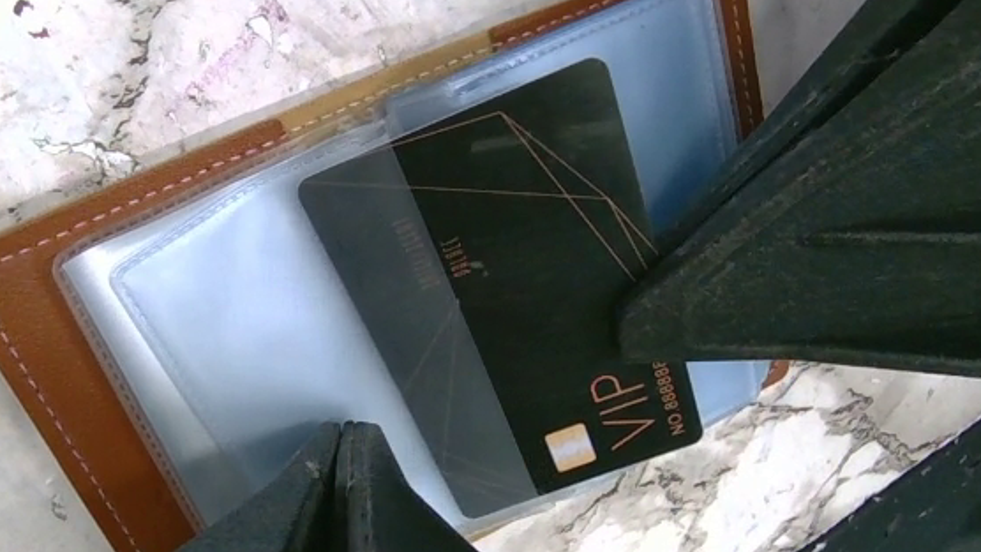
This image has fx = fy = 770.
the black credit card located at column 479, row 223 physical width: 2.1in
